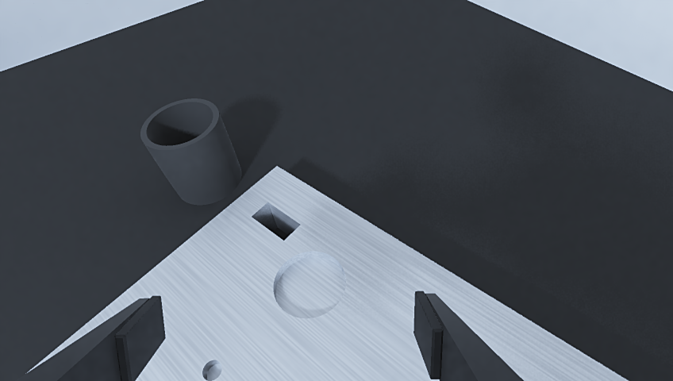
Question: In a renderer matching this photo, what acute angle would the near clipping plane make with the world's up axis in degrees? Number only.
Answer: 49

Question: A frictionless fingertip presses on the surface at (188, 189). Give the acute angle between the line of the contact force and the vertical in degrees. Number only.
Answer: 88

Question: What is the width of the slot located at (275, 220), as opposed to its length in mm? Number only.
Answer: 12

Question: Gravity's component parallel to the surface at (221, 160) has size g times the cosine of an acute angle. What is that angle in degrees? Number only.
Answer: 1

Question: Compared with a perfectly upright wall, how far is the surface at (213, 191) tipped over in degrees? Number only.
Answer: 2

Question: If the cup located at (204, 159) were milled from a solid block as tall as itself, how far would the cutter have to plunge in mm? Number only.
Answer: 44

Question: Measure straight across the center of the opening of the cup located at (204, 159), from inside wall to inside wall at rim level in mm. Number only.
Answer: 39

